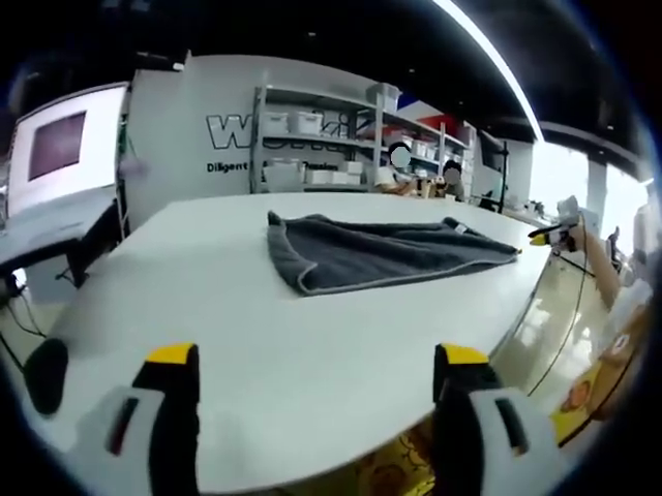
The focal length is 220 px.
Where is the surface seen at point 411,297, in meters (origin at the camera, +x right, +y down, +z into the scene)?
(0.117, 0.068, 0.286)

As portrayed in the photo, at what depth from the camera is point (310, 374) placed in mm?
163

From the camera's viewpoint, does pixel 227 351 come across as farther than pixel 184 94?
No

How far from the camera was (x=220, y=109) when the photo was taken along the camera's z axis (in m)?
2.089

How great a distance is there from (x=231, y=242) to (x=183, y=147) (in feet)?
8.327

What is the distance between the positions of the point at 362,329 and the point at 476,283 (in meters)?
0.252

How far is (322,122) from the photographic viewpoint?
112.53 inches

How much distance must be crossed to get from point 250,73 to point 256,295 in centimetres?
316.4

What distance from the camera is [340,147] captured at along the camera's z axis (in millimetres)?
3127

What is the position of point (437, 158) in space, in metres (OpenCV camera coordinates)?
(2.138, -1.773, 3.608)

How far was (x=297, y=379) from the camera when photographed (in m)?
0.156

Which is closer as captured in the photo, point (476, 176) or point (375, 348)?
point (375, 348)

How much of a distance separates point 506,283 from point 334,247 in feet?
1.196

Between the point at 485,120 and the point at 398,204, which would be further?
the point at 485,120

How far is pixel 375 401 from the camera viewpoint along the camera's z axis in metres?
0.138

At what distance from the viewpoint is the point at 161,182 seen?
78.24 inches

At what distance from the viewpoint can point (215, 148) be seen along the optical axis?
7.419 ft

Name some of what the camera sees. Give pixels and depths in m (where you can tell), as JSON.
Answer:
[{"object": "dark grey towel", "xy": [383, 253], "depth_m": 0.396}, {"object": "white table", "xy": [259, 341], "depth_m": 0.194}, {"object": "monitor", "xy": [57, 145]}]
